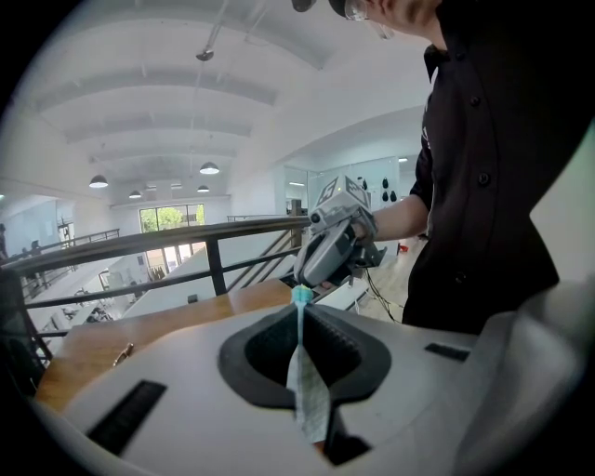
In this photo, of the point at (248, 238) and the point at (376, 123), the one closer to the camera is the point at (376, 123).
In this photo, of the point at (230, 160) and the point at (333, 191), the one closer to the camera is the point at (333, 191).
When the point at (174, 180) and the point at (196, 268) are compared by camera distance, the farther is the point at (174, 180).
